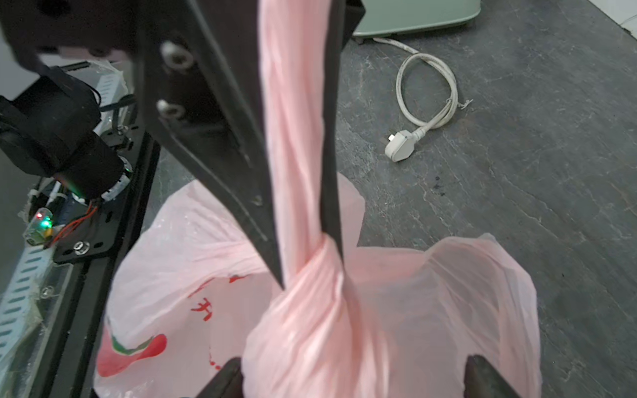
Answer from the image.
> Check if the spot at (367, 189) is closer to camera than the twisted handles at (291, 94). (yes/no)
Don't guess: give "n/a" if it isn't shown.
No
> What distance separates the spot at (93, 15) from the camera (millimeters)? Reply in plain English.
The depth is 87 mm.
